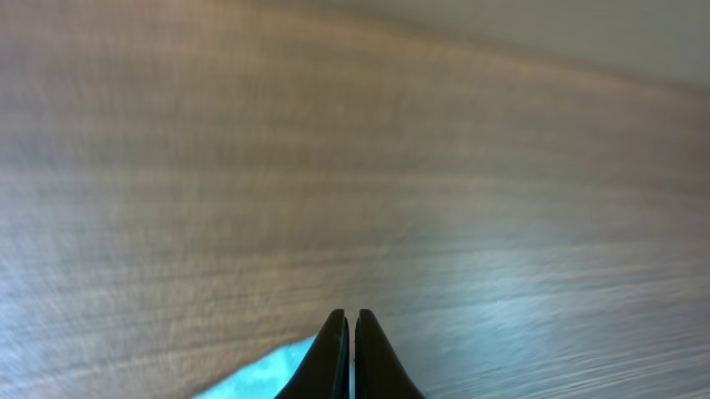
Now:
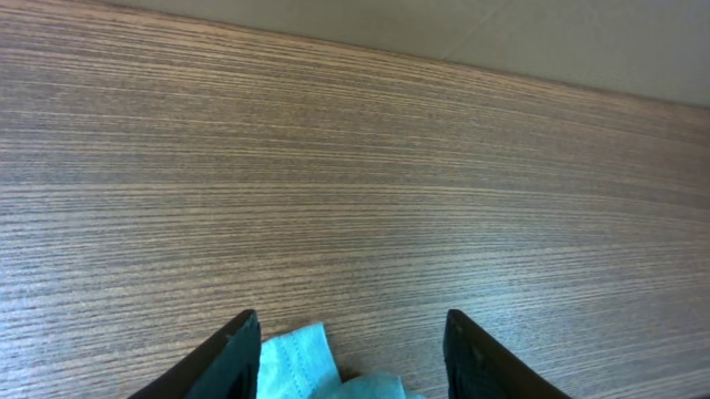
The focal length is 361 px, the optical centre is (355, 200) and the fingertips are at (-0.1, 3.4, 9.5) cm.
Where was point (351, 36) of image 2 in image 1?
[359, 11]
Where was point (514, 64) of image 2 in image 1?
[516, 42]
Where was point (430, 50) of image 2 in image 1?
[445, 26]
